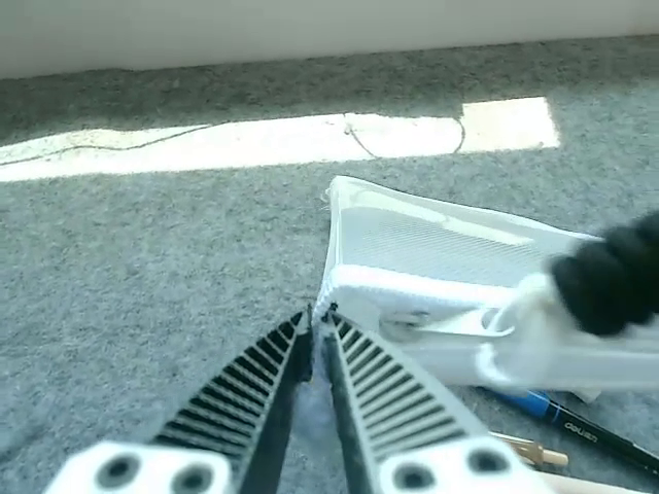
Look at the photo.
Between the surface at <388, 20> and the surface at <262, 268>, the one more in the foreground is the surface at <262, 268>.
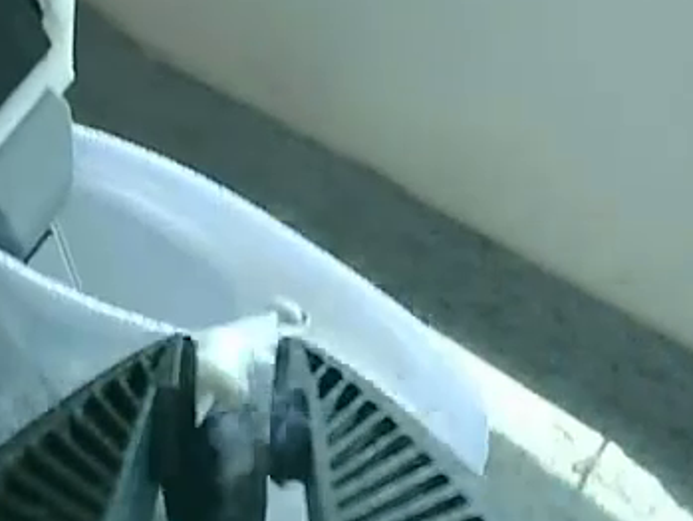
Between the surface at <191, 126> and the surface at <560, 410>, the one more in the foreground is the surface at <560, 410>.
